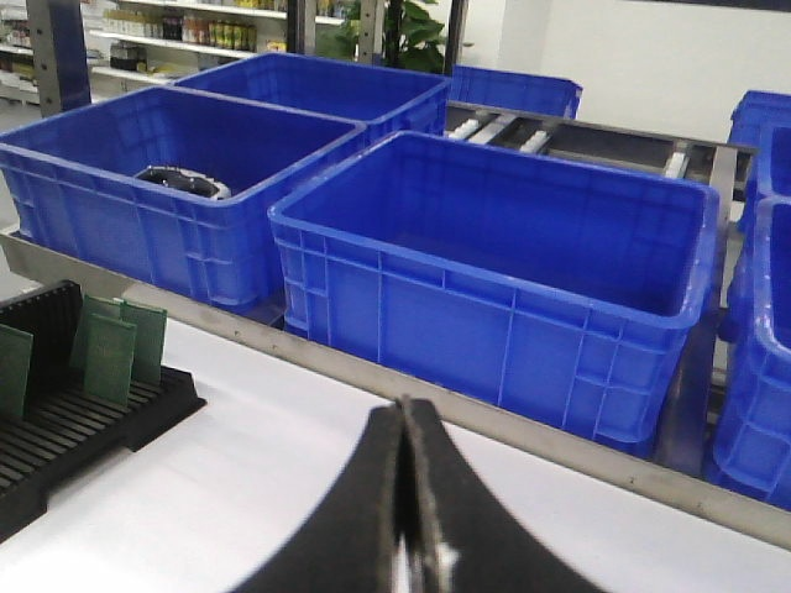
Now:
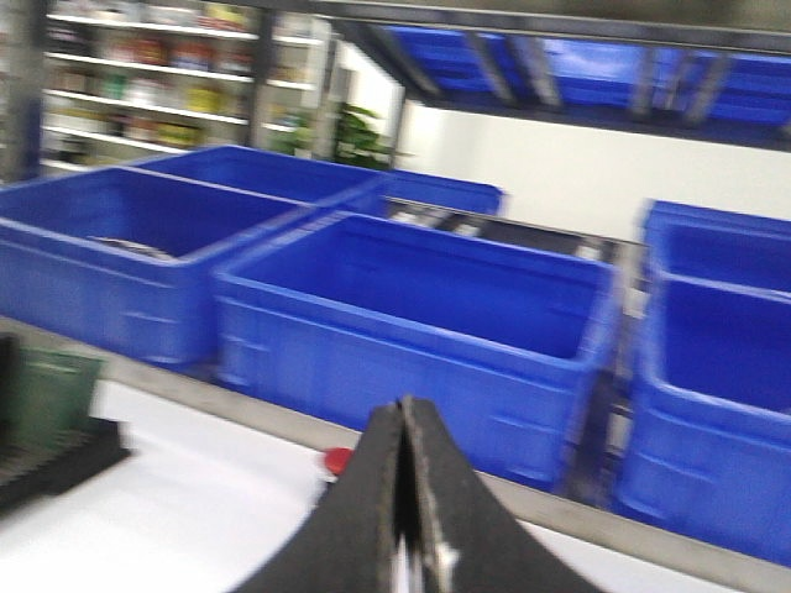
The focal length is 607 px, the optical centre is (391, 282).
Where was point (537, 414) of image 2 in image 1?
[624, 372]
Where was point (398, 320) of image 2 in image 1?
[467, 268]
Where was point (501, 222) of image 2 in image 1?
[579, 127]
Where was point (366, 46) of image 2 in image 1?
out of view
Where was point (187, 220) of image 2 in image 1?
[238, 143]
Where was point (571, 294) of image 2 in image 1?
[662, 220]
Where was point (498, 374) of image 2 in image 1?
[581, 329]
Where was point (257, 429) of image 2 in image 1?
[320, 373]
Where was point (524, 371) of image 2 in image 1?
[612, 326]
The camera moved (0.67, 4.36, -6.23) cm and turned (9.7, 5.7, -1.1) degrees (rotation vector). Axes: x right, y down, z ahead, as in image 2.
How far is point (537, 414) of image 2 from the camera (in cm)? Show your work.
Same point in image 1: (624, 372)
Lens distortion: small
With the camera's turn undone = (624, 372) rotated by (-9.7, -5.7, 1.1) degrees = (562, 480)
Disparity in y = 480 - 414 = 66 px
Pixels from centre = 480 - 282 = 198 px
Depth = (focal length * move down - pixels from centre * move ahead) / disparity = (607 * 4.36 - 198 * (-6.23)) / 66 = (2646.52 - (-1233.54)) / 66 = 3880.06 / 66 = 58.8 cm
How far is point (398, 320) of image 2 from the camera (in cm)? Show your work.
Same point in image 1: (467, 268)
Lens distortion: small
With the camera's turn undone = (467, 268) rotated by (-9.7, -5.7, 1.1) degrees = (406, 372)
Disparity in y = 372 - 320 = 52 px
Pixels from centre = 372 - 282 = 90 px
Depth = (focal length * move down - pixels from centre * move ahead) / disparity = (607 * 4.36 - 90 * (-6.23)) / 52 = (2646.52 - (-560.7)) / 52 = 3207.22 / 52 = 61.7 cm
